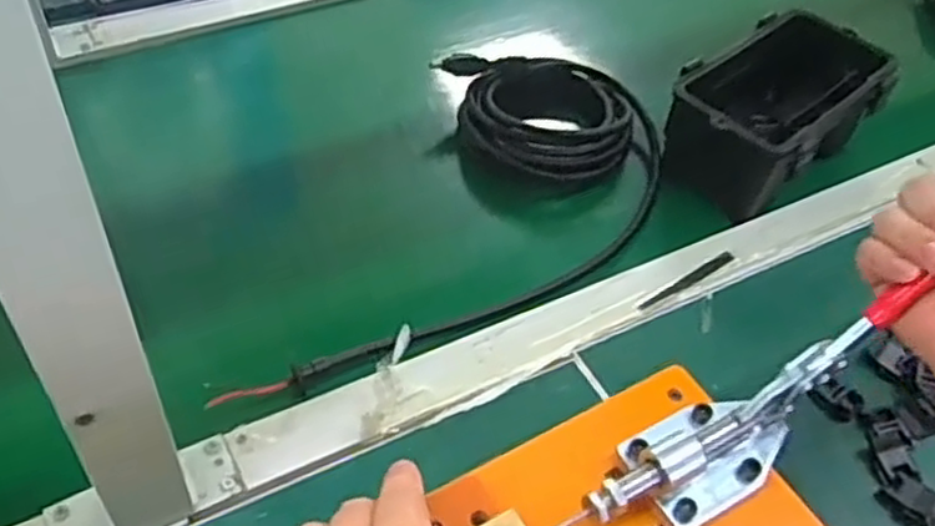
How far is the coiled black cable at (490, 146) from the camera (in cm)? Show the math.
Edges: (207, 407), (649, 116)
Real size: about 37.9 cm
Size in the image = sqrt((649 - 207)^2 + (407 - 116)^2) = 529 px
Focal length: about 870 px
Depth = focal length * real size / size in the image = 870 * 37.9 / 529 = 62.3 cm
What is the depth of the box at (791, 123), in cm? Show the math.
Edges: (673, 180), (859, 35)
Real size: about 18.1 cm
Size in the image = sqrt((859 - 673)^2 + (180 - 35)^2) = 236 px
Depth = focal length * real size / size in the image = 870 * 18.1 / 236 = 66.7 cm
